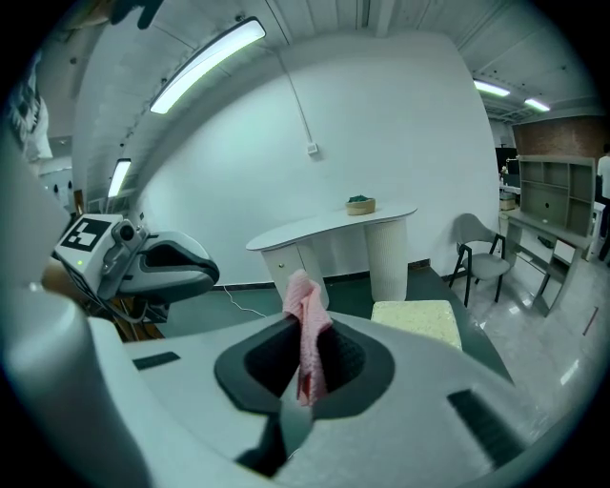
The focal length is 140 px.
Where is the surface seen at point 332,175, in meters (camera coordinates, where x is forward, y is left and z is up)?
(1.178, -0.230, 0.559)

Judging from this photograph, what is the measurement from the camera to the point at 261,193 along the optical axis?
1.362 meters

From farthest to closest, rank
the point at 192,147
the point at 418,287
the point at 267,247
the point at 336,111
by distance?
the point at 192,147 > the point at 418,287 > the point at 336,111 > the point at 267,247

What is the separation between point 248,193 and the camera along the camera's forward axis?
139.1 cm

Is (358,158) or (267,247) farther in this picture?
(358,158)

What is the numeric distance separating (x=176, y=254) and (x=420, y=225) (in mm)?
1599

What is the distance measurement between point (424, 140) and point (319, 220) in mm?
1183

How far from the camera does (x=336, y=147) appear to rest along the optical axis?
1082 mm

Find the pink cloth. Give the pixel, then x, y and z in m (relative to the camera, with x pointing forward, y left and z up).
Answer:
[306,297], at (0.106, 0.000, -0.045)

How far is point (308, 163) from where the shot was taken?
1.180 meters

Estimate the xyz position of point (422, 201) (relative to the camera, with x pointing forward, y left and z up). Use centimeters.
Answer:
(106.5, -106.0, 34.6)

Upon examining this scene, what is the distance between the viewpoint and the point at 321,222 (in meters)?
1.004

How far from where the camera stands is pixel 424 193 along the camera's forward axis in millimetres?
1038

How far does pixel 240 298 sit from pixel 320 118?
2.177 metres

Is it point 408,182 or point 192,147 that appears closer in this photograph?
point 408,182

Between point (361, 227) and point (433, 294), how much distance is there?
86.6cm

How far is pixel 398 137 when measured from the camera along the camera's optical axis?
93.1 centimetres

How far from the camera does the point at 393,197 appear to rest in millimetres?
1124
